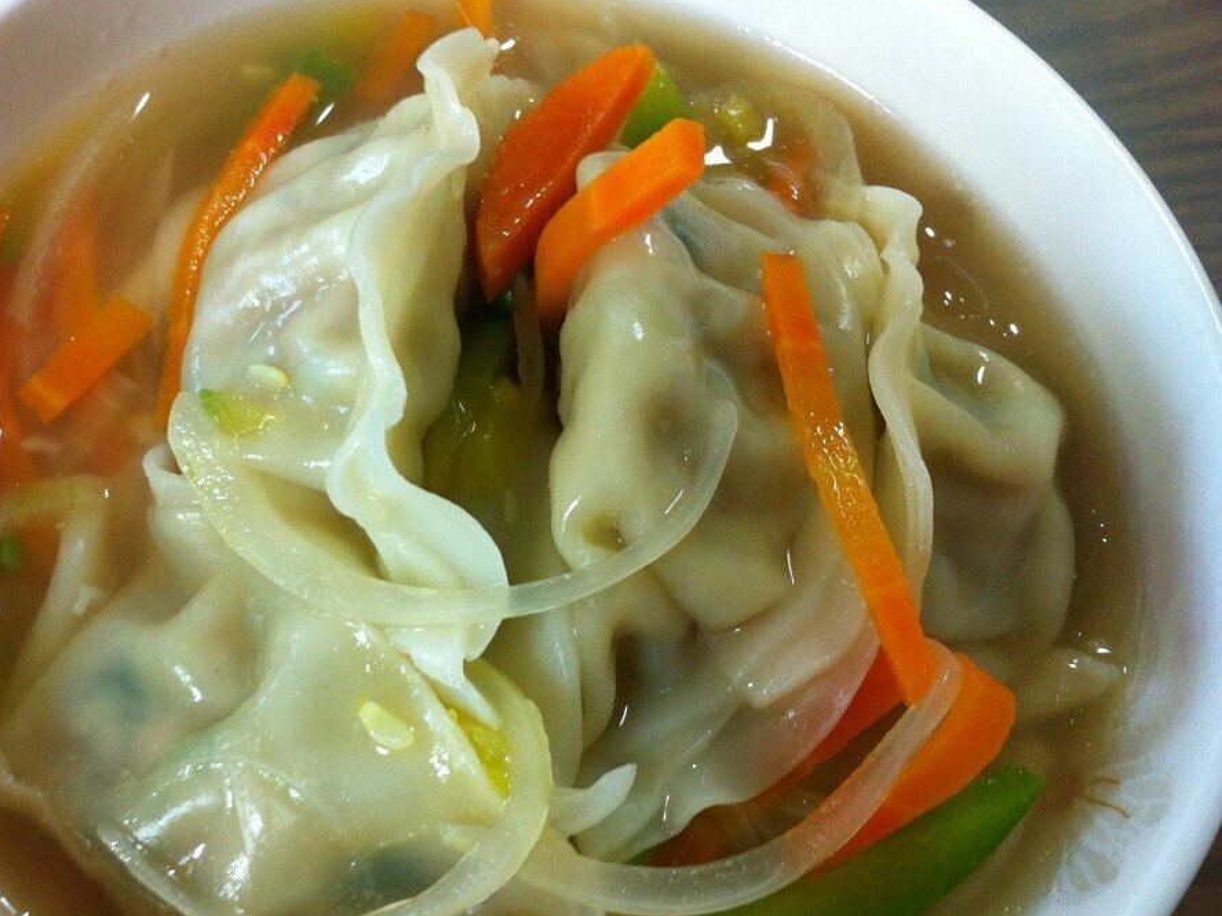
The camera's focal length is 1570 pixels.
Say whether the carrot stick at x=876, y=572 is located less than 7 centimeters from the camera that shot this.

no

